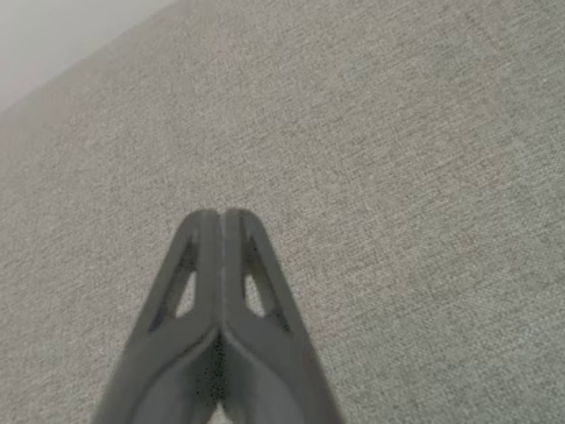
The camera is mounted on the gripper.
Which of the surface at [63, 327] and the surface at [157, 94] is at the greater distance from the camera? The surface at [157, 94].
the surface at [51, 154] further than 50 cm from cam No.
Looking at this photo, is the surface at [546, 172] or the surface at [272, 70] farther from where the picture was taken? The surface at [272, 70].
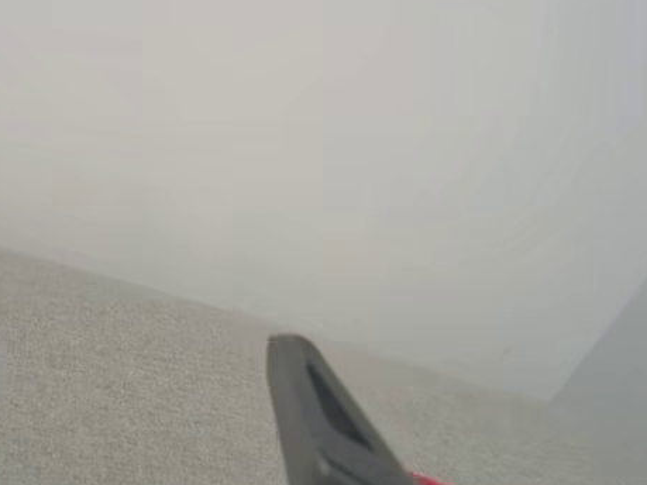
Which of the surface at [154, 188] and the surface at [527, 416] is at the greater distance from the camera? The surface at [154, 188].
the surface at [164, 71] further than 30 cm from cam Yes.
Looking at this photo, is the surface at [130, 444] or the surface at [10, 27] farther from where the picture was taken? The surface at [10, 27].
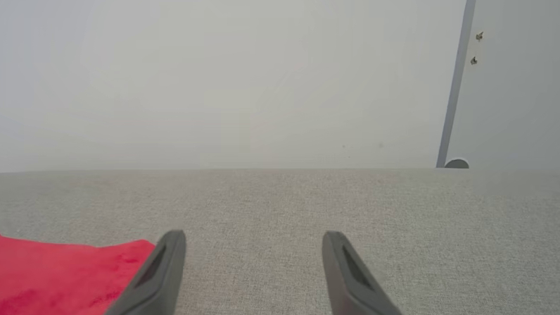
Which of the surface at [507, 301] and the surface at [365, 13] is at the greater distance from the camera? The surface at [365, 13].
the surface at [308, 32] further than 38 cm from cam Yes.
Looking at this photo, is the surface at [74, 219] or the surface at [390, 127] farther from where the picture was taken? The surface at [390, 127].
